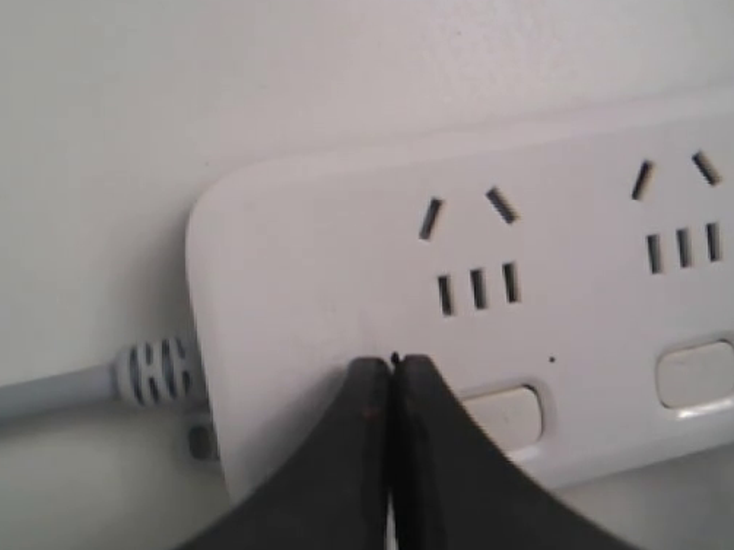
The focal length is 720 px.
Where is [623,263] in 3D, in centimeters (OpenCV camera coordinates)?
(4.8, -0.2, 13.5)

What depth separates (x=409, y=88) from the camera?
0.147 m

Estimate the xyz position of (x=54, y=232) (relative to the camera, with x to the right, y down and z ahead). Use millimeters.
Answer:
(-58, -8, 136)

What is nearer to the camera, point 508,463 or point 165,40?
point 508,463

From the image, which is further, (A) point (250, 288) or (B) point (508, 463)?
(A) point (250, 288)

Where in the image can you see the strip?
[356, 267]

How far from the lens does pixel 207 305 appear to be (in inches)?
4.75

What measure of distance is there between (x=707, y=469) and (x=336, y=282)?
109 millimetres

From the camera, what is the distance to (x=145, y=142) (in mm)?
138

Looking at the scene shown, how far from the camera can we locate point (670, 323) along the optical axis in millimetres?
138

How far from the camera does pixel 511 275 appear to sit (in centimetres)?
13.1

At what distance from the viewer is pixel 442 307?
0.426 ft

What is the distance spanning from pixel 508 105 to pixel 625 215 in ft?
0.117

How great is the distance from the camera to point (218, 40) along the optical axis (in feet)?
0.454

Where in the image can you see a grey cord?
[19,401]

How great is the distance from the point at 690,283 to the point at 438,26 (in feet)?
0.236

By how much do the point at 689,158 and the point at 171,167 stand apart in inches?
3.91

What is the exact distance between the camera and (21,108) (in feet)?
0.436
